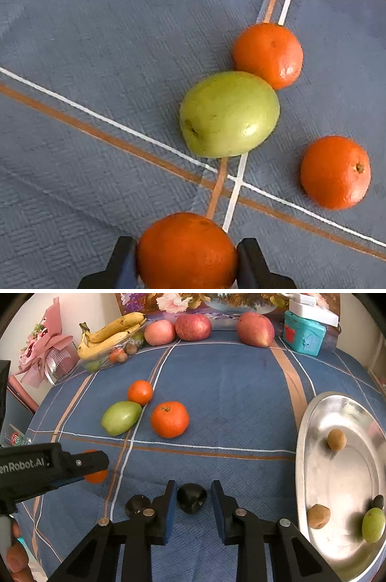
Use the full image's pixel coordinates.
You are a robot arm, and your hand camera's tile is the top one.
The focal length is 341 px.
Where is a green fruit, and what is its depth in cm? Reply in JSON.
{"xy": [229, 114], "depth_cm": 13.5}
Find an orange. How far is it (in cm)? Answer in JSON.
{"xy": [186, 261], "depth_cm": 10.7}
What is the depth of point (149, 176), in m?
0.152
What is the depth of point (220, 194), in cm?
16.1
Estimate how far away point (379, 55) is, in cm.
22.1
